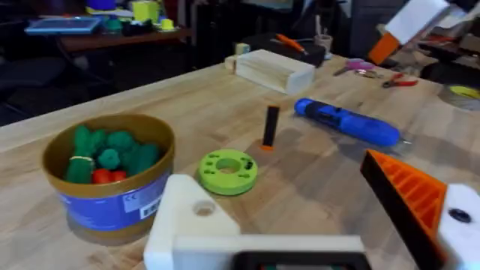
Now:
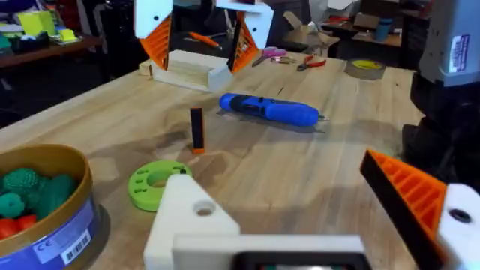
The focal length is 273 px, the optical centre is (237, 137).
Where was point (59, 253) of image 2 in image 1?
[139, 208]
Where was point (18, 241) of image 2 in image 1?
[114, 188]
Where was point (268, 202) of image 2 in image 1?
[327, 212]
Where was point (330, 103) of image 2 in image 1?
[414, 127]
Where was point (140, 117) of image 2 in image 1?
[218, 106]
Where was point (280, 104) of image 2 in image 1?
[357, 118]
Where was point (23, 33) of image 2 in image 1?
[133, 18]
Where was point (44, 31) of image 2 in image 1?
[149, 19]
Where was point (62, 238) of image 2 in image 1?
[144, 195]
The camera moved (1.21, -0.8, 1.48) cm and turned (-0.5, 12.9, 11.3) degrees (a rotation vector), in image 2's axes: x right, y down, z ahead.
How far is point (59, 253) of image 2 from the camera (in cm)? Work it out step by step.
In image 1: (139, 208)
Lens distortion: small
With the camera's turn undone = (139, 208) rotated by (0.5, -12.9, -11.3) degrees = (81, 239)
Shift in x = 81 - 59 = 22 px
Pixels from centre = 81 - 237 = -156 px
Depth = (focal length * move right - pixels from centre * move ahead) / shift = (273 * 1.21 - (-156) * 1.48) / 22 = (330.33 - (-230.88)) / 22 = 561.21 / 22 = 25.5 cm
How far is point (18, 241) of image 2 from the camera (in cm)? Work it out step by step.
In image 1: (114, 188)
Lens distortion: small
With the camera's turn undone = (114, 188) rotated by (0.5, -12.9, -11.3) degrees = (46, 225)
Shift in x = 46 - 18 = 28 px
Pixels from centre = 46 - 237 = -191 px
Depth = (focal length * move right - pixels from centre * move ahead) / shift = (273 * 1.21 - (-191) * 1.48) / 28 = (330.33 - (-282.68)) / 28 = 613.01 / 28 = 21.9 cm
